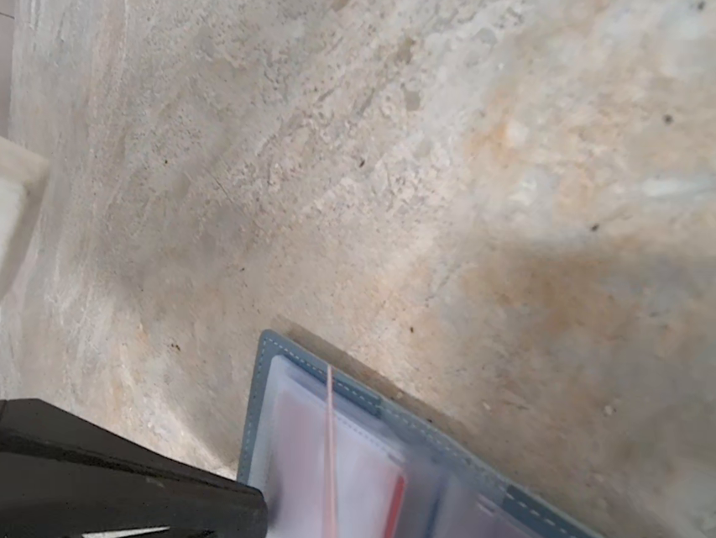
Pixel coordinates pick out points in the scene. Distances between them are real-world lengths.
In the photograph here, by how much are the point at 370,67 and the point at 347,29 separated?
17 mm

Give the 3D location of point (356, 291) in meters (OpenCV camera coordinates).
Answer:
(-0.002, 0.008, 0.173)

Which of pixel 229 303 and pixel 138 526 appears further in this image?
pixel 229 303

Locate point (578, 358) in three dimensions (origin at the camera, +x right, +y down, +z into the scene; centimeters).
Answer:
(4.6, 1.9, 12.3)

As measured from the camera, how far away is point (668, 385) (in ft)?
0.360

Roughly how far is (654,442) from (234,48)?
0.643ft

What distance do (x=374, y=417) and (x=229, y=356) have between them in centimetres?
8.8

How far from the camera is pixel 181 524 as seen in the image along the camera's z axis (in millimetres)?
147

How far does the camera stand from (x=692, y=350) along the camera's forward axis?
108mm

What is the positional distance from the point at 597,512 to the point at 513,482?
0.018m

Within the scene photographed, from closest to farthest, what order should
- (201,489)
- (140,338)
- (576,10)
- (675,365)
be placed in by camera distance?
(675,365) → (576,10) → (201,489) → (140,338)

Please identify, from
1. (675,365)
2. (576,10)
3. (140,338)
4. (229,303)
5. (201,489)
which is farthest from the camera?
(140,338)

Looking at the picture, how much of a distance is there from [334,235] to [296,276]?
0.022 meters

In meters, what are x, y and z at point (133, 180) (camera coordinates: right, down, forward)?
(-0.119, -0.041, 0.298)

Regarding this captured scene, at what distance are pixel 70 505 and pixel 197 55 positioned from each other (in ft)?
0.617

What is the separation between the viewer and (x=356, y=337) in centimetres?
17.1

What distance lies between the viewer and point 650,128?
11.9 cm

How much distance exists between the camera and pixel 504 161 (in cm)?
14.1

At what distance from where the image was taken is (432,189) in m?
0.156

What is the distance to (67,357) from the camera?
36.4 cm

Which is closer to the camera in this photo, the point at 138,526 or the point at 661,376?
the point at 661,376

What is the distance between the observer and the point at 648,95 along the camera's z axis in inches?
4.74

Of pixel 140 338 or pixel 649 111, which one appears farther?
pixel 140 338
